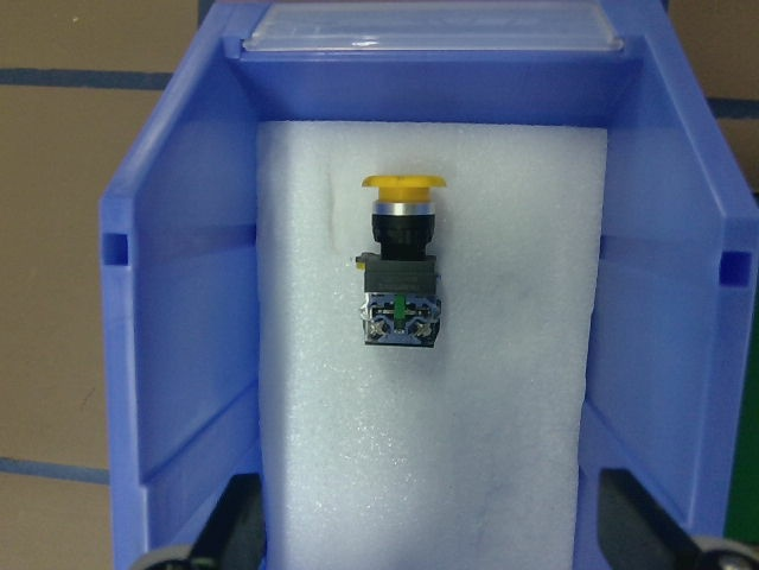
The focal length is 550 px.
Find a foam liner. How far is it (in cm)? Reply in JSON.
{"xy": [412, 457], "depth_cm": 28.8}
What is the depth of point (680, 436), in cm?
17.9
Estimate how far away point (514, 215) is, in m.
0.270
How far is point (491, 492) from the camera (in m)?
0.286
